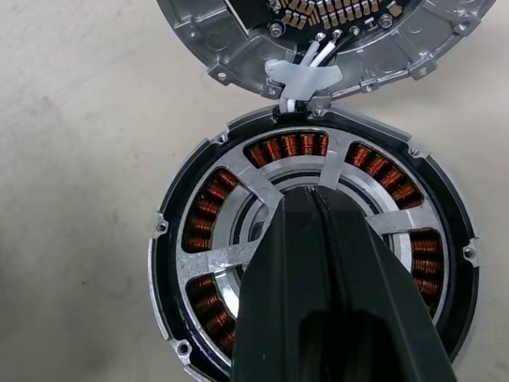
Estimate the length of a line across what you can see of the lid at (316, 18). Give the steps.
Real size ≈ 8.7 cm
Endpoints: (167, 18), (480, 18)
Apparent size = 480 − 167 = 313 px
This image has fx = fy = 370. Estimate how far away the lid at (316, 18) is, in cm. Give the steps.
Distance from the camera = focal length × real size ÷ apparent size = 370 × 8.7 ÷ 313 = 10.3 cm
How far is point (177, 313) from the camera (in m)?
0.102
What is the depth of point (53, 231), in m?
0.141
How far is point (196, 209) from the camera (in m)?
0.116
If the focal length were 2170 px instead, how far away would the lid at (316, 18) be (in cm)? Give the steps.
Distance from the camera = focal length × real size ÷ apparent size = 2170 × 8.7 ÷ 313 = 60.3 cm
